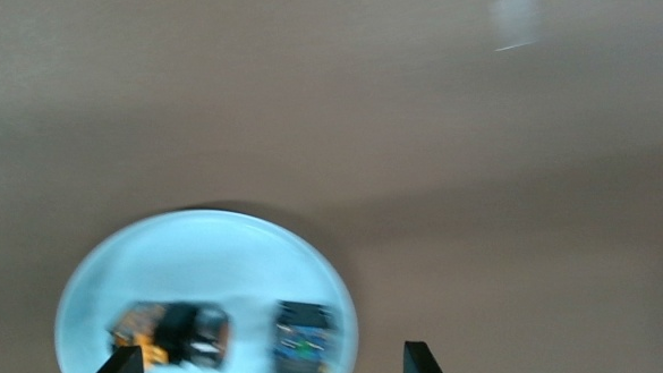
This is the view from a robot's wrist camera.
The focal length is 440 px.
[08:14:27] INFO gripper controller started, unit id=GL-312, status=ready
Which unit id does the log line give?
The unit id in the log line is GL-312.
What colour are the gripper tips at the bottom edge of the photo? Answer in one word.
Black
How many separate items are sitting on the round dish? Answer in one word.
Two
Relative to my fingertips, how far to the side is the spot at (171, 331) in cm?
For the spot at (171, 331): 6.7cm left.
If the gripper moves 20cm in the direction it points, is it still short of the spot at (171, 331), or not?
No
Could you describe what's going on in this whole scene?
A round, light blue dish sits on a plain brownish surface, holding a couple of small items that look like electronic parts. The items are blurry, and the dark tips of a gripper show at the bottom edge. The rest of the surface is mostly empty, with a soft shadow and a small bright reflection near the top.
